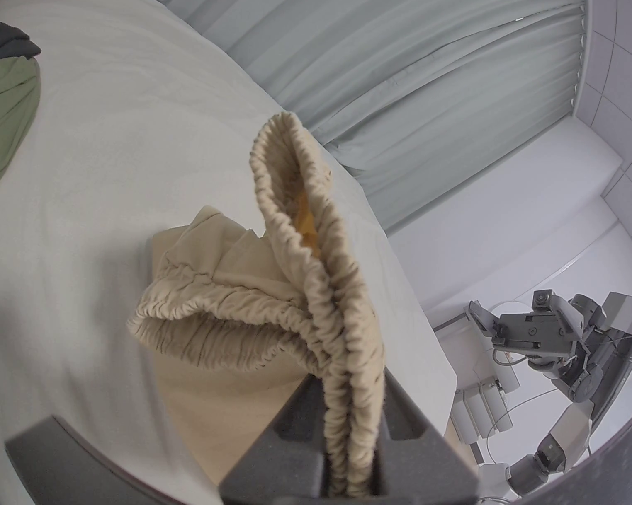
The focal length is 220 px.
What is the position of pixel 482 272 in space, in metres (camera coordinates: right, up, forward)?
(1.629, -0.211, 1.742)

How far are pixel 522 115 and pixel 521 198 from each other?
2.509ft

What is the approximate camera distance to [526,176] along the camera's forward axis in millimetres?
1391

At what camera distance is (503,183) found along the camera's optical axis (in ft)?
5.01

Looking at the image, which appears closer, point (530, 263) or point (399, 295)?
point (399, 295)

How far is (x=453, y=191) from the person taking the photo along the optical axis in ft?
5.97

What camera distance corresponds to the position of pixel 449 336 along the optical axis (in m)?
2.12

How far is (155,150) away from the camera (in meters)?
0.23

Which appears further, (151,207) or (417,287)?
(417,287)

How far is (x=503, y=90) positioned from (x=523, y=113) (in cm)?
46.6

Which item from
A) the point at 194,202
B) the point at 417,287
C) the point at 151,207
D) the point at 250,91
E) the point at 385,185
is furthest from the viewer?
the point at 417,287

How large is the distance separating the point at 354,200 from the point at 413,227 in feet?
4.03

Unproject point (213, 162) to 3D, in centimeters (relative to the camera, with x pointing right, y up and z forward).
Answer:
(-16.4, 14.0, 31.3)

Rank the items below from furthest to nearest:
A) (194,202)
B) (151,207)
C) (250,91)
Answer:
(250,91) > (194,202) > (151,207)

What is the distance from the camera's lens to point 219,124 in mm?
380

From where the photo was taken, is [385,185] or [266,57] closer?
[266,57]

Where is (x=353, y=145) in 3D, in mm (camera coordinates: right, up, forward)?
(227, 680, 1258)

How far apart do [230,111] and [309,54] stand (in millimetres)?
679

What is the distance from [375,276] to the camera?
0.63 meters

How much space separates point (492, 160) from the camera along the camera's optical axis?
152.9cm

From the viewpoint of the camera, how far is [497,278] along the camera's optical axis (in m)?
1.92

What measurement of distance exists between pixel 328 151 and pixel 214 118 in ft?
3.28

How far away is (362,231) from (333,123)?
716 mm
